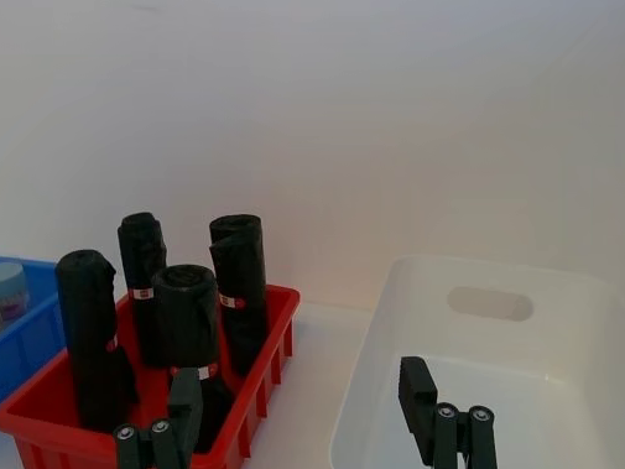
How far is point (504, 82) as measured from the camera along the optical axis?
47.7 cm

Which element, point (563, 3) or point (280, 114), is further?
point (280, 114)

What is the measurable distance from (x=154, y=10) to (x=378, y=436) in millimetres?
495

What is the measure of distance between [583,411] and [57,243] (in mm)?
678

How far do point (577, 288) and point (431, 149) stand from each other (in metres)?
0.193

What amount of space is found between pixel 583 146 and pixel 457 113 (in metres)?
0.124

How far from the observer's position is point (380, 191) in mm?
550

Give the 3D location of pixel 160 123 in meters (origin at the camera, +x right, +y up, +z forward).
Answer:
(-0.185, 0.136, 0.582)

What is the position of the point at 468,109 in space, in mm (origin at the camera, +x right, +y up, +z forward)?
(156, 126, 495)

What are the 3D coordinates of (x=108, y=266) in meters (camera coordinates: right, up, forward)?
(-0.158, -0.025, 0.370)

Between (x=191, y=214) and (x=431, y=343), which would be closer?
(x=431, y=343)

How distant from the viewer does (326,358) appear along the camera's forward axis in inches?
20.56

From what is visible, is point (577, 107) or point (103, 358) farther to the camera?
point (577, 107)

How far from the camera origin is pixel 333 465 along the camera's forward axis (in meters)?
0.267

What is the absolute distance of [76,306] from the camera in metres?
0.357

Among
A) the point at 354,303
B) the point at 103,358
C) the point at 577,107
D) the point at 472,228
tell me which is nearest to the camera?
the point at 103,358

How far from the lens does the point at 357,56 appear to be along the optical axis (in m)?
0.500

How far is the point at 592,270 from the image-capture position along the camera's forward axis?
528mm

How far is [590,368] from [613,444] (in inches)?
3.00

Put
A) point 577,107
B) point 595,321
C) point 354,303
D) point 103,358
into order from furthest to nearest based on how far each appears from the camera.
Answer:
point 354,303 > point 577,107 > point 595,321 > point 103,358

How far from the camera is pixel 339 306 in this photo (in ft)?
2.036

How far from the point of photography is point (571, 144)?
19.09 inches

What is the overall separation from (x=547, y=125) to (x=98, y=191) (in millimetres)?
544
